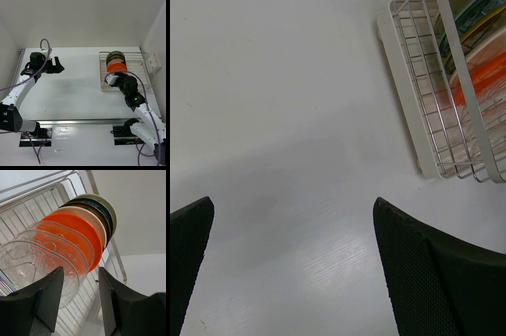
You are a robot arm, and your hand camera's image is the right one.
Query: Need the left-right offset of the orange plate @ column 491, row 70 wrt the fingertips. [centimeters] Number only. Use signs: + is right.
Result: 25.9
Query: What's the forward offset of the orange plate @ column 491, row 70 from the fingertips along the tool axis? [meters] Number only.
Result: 0.258
